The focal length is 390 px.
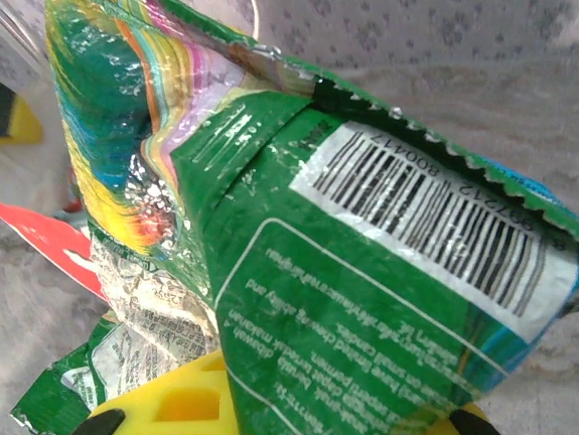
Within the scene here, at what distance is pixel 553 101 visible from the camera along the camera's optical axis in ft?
1.56

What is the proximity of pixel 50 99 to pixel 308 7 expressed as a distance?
15.32 inches

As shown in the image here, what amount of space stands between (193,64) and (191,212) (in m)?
0.03

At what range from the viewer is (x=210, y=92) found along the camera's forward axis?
0.07 m

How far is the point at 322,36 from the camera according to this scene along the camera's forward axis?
59.8 centimetres

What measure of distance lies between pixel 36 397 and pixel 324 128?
13.2 centimetres

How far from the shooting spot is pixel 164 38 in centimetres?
7.3

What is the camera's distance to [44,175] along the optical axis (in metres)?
0.33

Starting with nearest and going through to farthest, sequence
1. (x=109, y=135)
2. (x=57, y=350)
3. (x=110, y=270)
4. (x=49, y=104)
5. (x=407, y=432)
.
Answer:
(x=407, y=432) → (x=109, y=135) → (x=110, y=270) → (x=49, y=104) → (x=57, y=350)

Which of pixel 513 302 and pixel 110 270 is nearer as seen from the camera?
pixel 513 302

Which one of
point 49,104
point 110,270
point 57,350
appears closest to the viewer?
point 110,270

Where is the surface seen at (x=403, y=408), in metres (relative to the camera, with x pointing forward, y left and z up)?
(0.052, -0.015, -0.025)

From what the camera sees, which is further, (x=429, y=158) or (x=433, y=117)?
(x=433, y=117)

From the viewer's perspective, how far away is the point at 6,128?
0.936 feet

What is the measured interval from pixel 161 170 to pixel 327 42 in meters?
0.60

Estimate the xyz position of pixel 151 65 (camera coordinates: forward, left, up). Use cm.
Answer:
(7.0, 2.5, 2.7)

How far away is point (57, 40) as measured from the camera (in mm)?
75

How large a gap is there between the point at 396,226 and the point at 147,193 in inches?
1.89

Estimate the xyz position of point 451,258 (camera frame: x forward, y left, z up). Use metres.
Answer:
(0.055, -0.022, -0.006)

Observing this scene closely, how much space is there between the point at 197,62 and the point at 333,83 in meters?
0.03

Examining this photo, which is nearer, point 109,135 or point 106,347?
point 109,135

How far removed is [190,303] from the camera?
9.8 cm

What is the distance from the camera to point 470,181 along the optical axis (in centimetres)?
6.1
